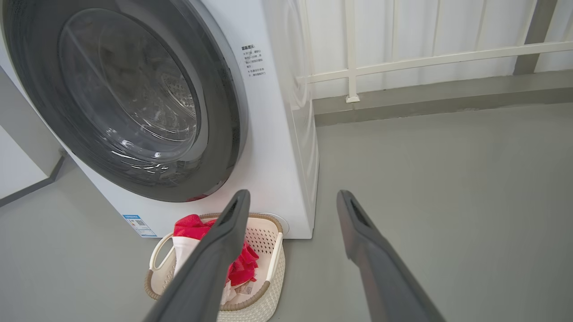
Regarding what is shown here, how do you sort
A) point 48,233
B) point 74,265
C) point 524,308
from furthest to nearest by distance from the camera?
point 48,233 → point 74,265 → point 524,308

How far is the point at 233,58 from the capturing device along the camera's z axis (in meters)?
0.351

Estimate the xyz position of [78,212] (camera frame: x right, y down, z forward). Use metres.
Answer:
(-0.984, 0.154, 1.017)

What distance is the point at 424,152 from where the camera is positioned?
2.781 ft

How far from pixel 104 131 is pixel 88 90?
91 millimetres

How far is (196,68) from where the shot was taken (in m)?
0.336

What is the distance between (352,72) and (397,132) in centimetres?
41.1

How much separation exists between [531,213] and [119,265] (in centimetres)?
120.4

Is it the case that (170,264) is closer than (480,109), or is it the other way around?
(170,264)

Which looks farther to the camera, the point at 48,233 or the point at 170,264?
the point at 48,233

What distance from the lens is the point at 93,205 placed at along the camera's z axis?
1039 mm

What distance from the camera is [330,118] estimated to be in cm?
118.8

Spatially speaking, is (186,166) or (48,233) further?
(48,233)

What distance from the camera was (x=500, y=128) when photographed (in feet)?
2.881

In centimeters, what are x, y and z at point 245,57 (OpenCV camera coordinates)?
(-6.5, -19.3, 34.7)

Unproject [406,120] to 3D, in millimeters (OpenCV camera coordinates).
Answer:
(598, -291, 1086)

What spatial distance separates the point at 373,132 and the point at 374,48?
46.4cm

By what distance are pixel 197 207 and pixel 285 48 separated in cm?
43.9

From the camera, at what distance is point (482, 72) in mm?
1142

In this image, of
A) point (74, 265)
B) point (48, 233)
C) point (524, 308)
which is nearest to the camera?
point (524, 308)

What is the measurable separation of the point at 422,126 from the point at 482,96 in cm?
32.1

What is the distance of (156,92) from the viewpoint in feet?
1.465

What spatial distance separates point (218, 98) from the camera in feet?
1.151
